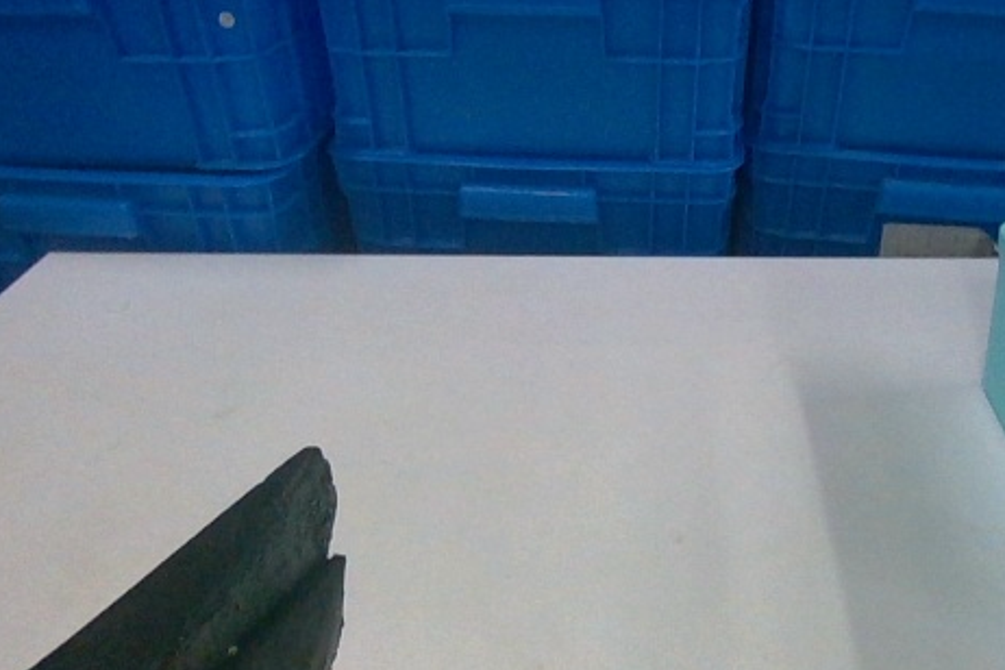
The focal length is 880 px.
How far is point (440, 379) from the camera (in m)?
0.513
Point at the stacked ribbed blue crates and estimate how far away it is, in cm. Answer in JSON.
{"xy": [529, 44], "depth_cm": 60.8}
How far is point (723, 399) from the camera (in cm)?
49.8
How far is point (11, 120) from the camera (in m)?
0.612
